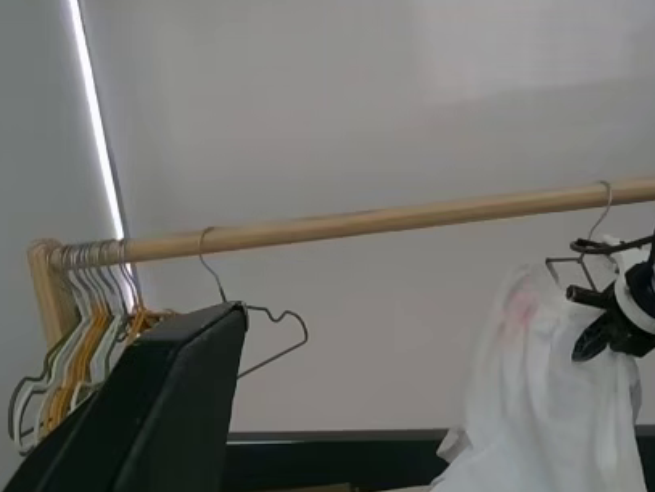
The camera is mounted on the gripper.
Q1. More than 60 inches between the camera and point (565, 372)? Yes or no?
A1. no

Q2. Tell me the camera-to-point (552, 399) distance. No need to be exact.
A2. 25 inches

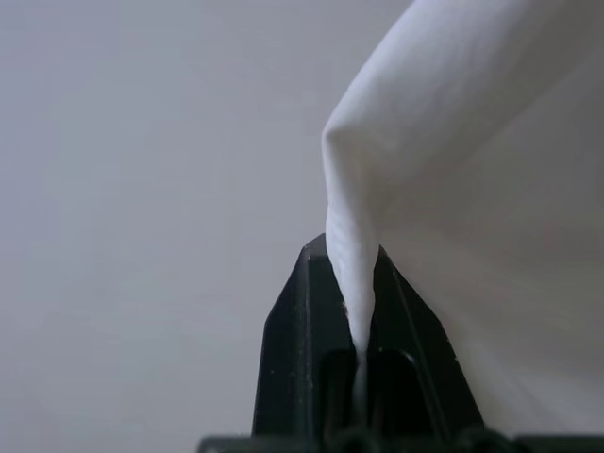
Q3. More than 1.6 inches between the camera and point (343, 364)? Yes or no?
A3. yes

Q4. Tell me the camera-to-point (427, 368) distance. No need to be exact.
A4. 2 inches

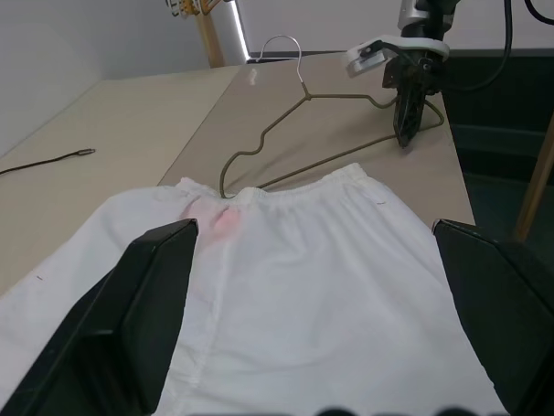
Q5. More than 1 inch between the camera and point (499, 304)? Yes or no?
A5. yes

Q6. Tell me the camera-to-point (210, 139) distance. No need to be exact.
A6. 23 inches

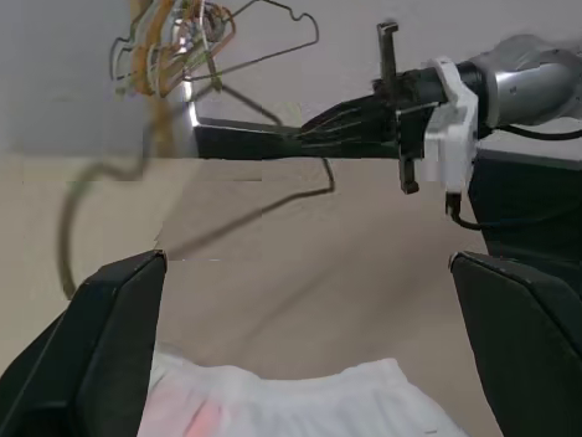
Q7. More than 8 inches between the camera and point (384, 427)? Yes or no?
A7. yes

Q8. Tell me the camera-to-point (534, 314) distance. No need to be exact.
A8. 3 inches

